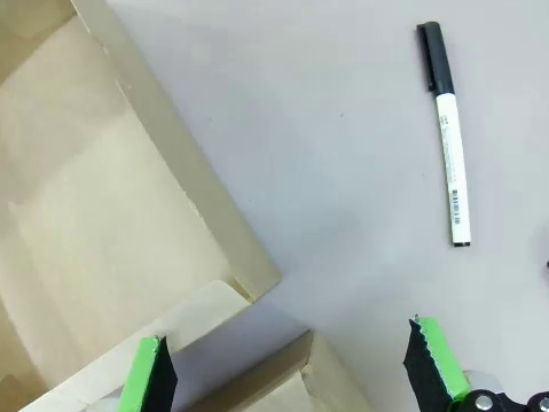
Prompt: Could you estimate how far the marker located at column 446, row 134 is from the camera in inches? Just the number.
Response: 9.3

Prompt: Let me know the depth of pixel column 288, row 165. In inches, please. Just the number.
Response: 9.7

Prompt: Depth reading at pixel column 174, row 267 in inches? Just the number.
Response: 9.8

